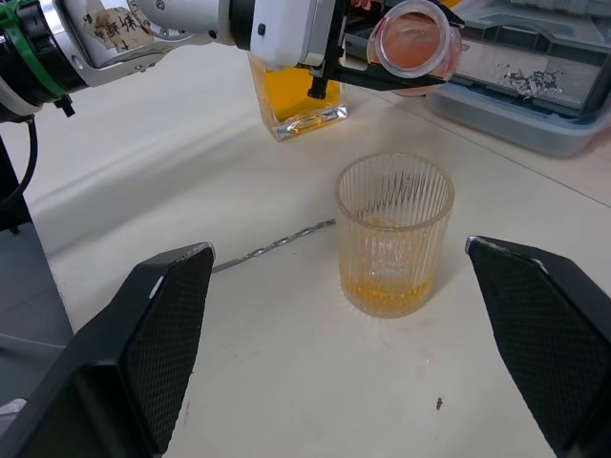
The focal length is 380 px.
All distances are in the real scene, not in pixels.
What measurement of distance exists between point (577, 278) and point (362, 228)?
137 mm

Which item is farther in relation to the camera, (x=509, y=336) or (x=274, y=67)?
(x=274, y=67)

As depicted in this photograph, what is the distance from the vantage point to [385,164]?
9.58 inches

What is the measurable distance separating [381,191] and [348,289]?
72mm

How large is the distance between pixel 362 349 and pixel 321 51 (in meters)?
0.188

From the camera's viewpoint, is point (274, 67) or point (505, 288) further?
point (274, 67)

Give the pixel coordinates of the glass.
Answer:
(393, 235)

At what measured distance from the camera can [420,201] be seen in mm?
239

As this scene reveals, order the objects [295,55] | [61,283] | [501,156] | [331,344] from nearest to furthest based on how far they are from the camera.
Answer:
[295,55]
[331,344]
[61,283]
[501,156]

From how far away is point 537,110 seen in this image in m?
0.348

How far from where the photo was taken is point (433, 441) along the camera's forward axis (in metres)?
0.207

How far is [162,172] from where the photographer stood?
1.295 ft

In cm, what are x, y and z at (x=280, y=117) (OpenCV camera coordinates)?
(-2.6, -11.3, 39.8)

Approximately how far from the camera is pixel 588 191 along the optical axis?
12.57 inches

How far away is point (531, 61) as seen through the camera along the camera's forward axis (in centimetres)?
33.4

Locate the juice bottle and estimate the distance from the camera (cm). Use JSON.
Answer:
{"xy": [412, 45], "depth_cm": 22.2}

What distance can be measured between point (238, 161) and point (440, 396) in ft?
0.938

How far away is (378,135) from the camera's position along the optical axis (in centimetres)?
40.5

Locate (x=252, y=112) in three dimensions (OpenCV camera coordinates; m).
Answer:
(-0.064, -0.138, 0.461)
